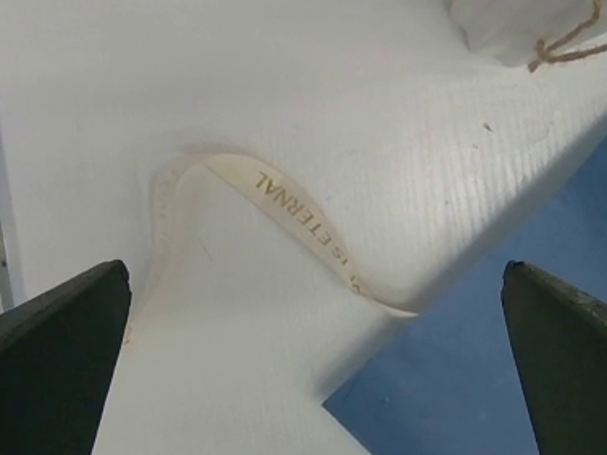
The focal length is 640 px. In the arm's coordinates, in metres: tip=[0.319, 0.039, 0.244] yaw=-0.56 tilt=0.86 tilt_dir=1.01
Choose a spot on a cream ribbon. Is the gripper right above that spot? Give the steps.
Cream ribbon: at (278, 197)
Where the gripper would land: (318, 223)
Offset right in the picture ≈ -0.024 m
Offset up in the picture ≈ 0.016 m
Picture right, in the arm's axes = (cos(yaw), sin(yaw)) = (cos(-0.56), sin(-0.56)) = (0.847, -0.531)
Picture up, in the arm's axes = (-sin(yaw), cos(yaw)) = (0.531, 0.847)
Move = offset right * picture right + offset up * picture up = -0.024 * (0.847, -0.531) + 0.016 * (0.531, 0.847) = (-0.012, 0.026) m
Target = tip + move = (0.319, 0.039) + (-0.012, 0.026) = (0.307, 0.065) m
Length of the move = sqrt((-0.012)^2 + 0.026^2) = 0.029 m
Lined up (within 0.02 m)? 0.029 >= 0.02, so no
